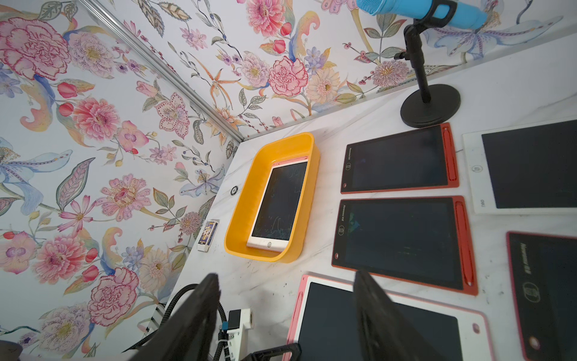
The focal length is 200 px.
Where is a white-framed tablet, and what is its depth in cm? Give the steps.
Position in the image: (271, 231)
Opposite edges: (266, 249), (292, 159)
Size in pixels = √((292 − 266)² + (249 − 159)²) = 94 px
True size ≈ 27.8 cm
Distance = focal length × true size / size in pixels = 200 × 27.8 / 94 = 59.1 cm
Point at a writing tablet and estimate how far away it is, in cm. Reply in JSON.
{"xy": [453, 328], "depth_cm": 27.6}
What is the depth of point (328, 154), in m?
0.59
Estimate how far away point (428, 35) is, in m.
0.47
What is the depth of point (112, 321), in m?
0.67
